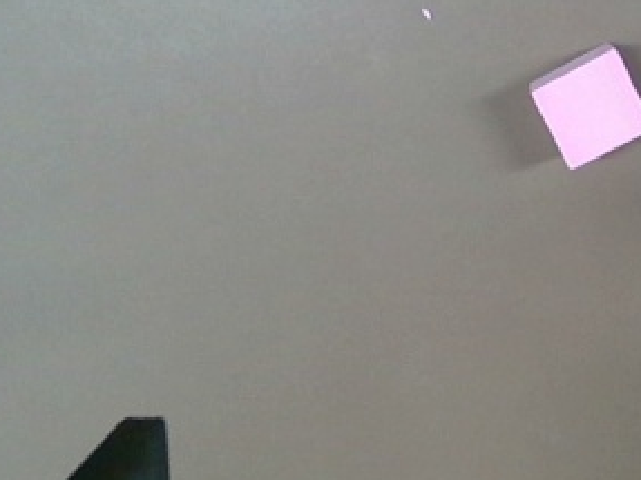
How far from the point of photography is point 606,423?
2.182 ft

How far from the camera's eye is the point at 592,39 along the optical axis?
23.01 inches

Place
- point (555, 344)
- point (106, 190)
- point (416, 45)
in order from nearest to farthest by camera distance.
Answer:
1. point (416, 45)
2. point (555, 344)
3. point (106, 190)

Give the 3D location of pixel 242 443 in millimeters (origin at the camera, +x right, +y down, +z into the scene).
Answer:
(-58, 161, 737)

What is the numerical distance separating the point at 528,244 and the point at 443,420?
15.9 cm

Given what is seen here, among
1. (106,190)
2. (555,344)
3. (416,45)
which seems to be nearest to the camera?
(416,45)

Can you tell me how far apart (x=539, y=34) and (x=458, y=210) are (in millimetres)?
144

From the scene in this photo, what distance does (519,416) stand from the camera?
2.229ft

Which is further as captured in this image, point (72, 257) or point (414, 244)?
point (72, 257)

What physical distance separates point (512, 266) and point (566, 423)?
5.29 inches

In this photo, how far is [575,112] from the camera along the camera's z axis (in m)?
0.542

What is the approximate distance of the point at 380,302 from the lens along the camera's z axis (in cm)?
67.7

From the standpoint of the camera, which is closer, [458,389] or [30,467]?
[458,389]

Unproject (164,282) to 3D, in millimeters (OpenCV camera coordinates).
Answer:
(-117, 31, 710)

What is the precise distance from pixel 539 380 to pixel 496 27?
0.273m

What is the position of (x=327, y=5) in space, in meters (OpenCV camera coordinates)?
(0.005, -0.169, 0.619)

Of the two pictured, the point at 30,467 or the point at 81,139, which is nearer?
the point at 81,139

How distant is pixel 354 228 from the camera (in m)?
0.664

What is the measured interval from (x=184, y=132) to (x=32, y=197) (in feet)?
0.436

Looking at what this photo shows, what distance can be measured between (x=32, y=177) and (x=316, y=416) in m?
0.286

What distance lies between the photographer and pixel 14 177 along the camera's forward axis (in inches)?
28.00

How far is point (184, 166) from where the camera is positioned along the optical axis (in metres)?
0.679

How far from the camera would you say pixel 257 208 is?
676 millimetres
